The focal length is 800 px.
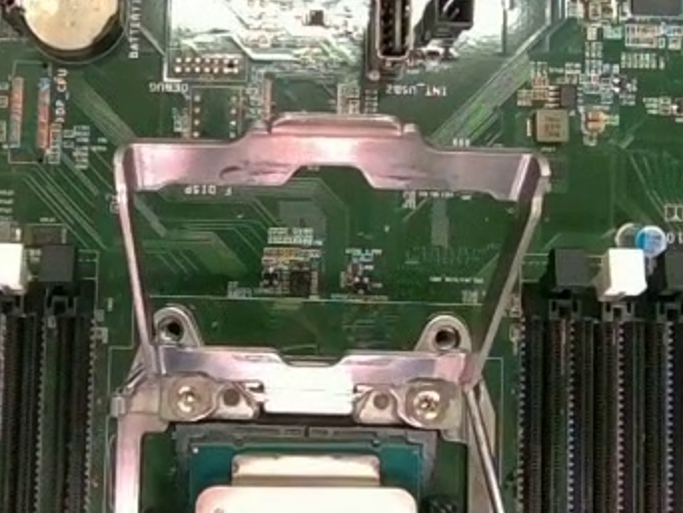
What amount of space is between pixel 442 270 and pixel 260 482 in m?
0.06

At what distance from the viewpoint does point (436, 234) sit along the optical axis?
0.545 feet

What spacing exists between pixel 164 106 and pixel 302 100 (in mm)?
29

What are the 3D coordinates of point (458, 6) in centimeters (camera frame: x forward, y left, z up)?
(15.9, -2.3, 5.0)

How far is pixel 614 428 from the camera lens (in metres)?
0.17

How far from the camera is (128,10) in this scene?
0.16 meters

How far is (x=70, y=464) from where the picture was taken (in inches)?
6.16

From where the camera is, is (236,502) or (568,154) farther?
(568,154)

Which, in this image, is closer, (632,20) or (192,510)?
(192,510)

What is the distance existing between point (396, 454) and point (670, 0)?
110 millimetres

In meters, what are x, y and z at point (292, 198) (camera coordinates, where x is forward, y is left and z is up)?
(0.163, 0.010, 0.012)

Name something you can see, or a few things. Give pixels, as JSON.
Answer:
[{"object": "cpu cover", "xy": [322, 146]}]

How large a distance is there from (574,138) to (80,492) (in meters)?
0.12

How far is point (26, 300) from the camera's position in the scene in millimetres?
150

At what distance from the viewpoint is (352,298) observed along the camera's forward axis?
0.16 meters

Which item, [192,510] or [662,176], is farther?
[662,176]

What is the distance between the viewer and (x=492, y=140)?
16.8 cm

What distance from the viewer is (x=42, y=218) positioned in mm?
158
